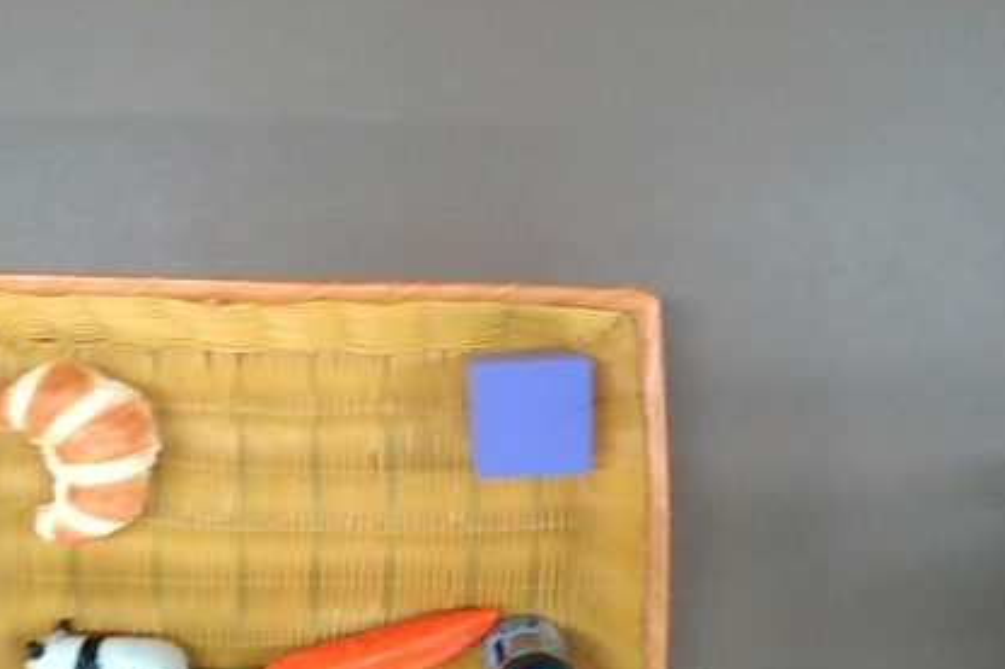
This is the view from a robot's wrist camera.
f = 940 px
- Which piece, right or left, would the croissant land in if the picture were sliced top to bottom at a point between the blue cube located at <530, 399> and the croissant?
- Left
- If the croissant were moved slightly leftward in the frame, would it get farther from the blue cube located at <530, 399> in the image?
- Yes
